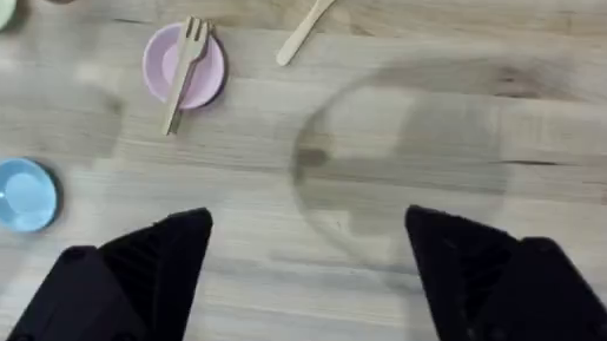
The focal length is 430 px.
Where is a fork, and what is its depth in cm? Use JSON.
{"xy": [196, 28], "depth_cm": 39.5}
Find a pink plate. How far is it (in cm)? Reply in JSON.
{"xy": [159, 58], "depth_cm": 41.4}
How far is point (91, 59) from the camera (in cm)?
42.7
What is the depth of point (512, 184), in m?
0.406
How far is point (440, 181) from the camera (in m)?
0.413
